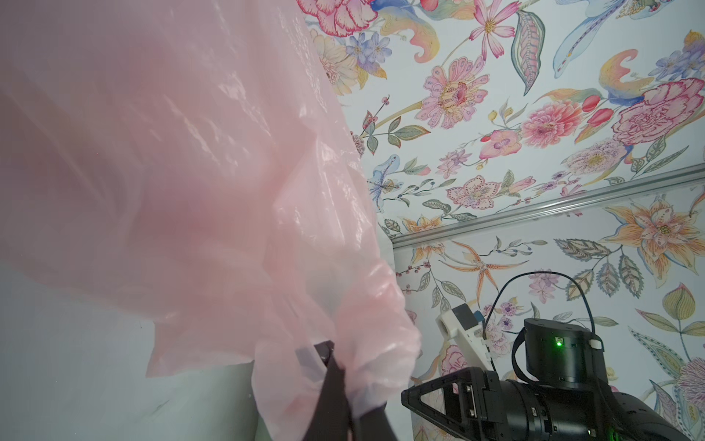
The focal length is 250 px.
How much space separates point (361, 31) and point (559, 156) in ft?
1.959

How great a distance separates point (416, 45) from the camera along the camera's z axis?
17.35 inches

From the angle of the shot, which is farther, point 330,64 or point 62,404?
point 330,64

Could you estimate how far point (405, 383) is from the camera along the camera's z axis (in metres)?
0.074

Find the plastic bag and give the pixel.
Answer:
(183, 160)

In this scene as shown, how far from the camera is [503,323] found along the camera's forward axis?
72.0 cm

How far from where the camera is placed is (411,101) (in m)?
0.529

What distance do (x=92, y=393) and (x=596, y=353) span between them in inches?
17.97

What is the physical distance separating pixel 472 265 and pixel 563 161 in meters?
0.374

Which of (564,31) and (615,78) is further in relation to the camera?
(615,78)

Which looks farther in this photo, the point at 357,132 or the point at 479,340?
the point at 357,132

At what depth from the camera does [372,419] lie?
64 millimetres

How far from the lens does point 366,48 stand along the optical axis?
1.450 ft

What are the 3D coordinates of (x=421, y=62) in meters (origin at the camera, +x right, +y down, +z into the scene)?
(0.136, -0.267, 0.464)

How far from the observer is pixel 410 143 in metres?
0.620

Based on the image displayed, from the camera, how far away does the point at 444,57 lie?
0.458 metres

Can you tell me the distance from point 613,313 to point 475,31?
2.386ft

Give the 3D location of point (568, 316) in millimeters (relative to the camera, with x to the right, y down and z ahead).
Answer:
(591, 257, 663)
